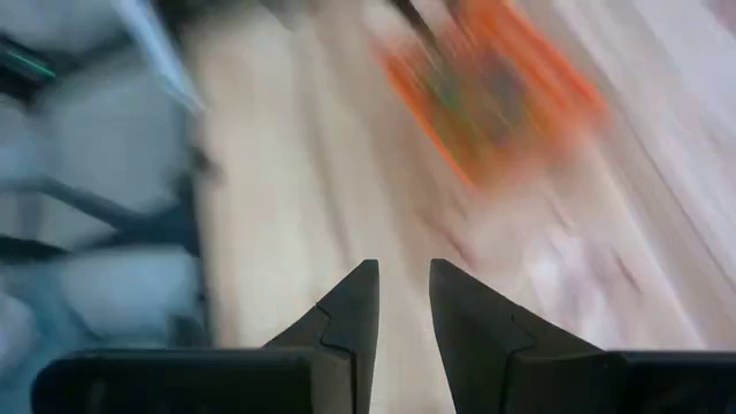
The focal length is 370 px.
- lens-to-point at [268, 316] distance: 335 mm
- distance from camera to the point at [469, 22]: 339 mm
- the point at [191, 77] distance from viewpoint: 459 mm
